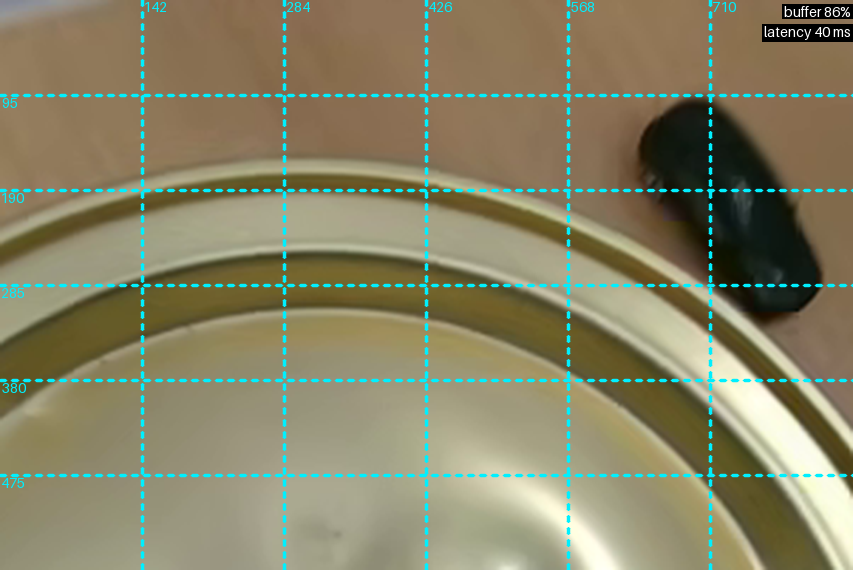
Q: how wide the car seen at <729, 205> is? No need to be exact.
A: ~0.03 meters
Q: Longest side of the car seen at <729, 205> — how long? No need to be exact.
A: ~0.07 meters
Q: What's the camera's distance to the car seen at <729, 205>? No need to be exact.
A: ~0.30 meters
